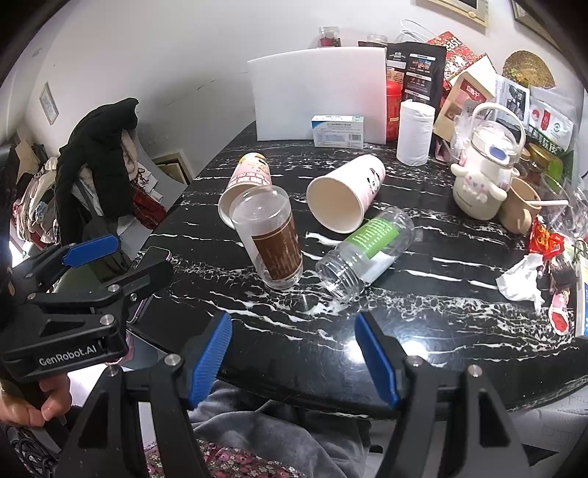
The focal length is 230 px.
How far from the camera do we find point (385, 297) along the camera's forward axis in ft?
0.84

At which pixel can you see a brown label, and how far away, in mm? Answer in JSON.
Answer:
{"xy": [272, 239], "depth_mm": 213}

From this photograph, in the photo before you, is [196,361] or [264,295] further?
[264,295]

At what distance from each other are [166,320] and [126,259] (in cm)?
72.3

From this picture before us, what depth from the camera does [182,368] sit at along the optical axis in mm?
73

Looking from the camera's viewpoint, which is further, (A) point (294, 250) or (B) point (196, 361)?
(A) point (294, 250)

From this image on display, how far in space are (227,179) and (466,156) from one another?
1.592ft

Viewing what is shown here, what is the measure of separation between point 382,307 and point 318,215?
0.533ft

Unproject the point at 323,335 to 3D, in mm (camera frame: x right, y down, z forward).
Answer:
(36, 92, 243)

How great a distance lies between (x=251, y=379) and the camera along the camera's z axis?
22.3 cm

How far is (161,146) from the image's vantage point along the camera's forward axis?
95.1 centimetres

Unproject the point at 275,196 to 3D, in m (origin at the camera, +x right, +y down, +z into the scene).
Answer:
(-0.016, -0.055, 0.210)

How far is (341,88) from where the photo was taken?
0.41m

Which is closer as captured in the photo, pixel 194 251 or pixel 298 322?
pixel 298 322

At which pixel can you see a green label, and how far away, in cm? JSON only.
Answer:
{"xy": [364, 254], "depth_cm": 23.1}

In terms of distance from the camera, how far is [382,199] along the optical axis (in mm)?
362

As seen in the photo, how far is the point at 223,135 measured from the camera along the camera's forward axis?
837 mm

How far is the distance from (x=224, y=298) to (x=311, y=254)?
0.441ft

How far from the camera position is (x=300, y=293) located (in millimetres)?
281
